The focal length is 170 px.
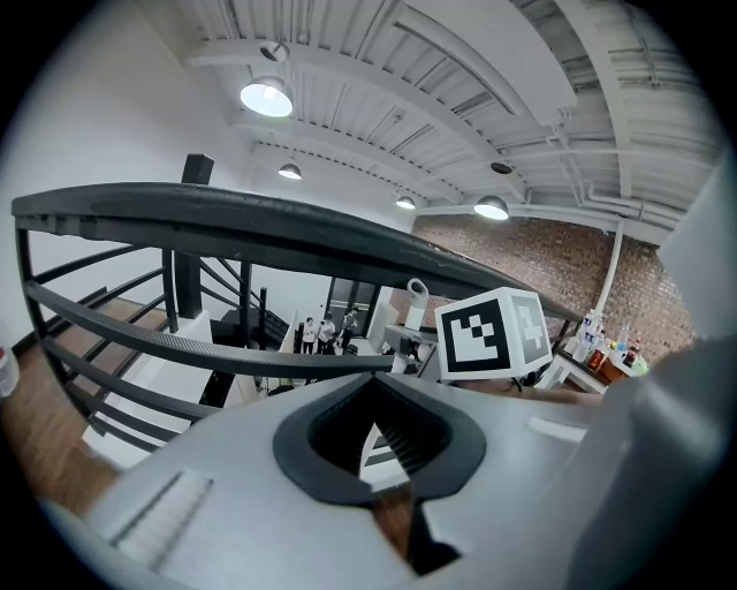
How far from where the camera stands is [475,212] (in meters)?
3.669

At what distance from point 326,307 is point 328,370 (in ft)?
18.351

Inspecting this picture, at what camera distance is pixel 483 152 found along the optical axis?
1.814 metres

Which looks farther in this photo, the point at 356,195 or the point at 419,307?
the point at 356,195

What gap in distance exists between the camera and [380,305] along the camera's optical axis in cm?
660.1

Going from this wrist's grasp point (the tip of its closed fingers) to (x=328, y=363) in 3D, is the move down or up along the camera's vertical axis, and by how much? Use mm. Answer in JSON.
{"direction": "down", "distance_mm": 62}

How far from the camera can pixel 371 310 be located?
22.278 ft

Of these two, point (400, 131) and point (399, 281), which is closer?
point (399, 281)

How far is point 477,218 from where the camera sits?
11.821 feet

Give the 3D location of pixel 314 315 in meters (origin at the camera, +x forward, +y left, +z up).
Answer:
(5.622, 1.792, -0.801)

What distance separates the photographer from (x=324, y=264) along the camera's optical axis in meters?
0.195

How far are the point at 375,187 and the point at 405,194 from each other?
3.564 feet

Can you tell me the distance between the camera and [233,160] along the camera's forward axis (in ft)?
8.953

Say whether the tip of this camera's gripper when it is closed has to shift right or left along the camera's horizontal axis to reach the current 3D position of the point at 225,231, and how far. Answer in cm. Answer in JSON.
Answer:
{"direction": "left", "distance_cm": 15.8}

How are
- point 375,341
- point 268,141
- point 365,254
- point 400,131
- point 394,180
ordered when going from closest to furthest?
point 365,254, point 400,131, point 268,141, point 394,180, point 375,341

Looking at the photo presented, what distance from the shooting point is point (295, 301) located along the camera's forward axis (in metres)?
5.194

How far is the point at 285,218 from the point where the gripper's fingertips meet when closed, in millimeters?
164

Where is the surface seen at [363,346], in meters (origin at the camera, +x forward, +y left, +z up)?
(6.324, 0.200, -2.067)

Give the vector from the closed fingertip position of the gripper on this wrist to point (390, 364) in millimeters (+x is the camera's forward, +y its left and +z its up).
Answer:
(186, -32, -79)

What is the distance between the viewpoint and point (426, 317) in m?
4.840

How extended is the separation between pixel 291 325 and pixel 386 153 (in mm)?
4189

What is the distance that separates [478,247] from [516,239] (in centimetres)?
90.2

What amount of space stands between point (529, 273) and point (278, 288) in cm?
606.7

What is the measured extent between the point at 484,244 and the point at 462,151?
2002 mm

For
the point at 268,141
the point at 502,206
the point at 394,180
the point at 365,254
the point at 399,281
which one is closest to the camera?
the point at 365,254

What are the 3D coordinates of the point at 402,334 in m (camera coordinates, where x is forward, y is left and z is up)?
(0.206, -0.041, -0.053)
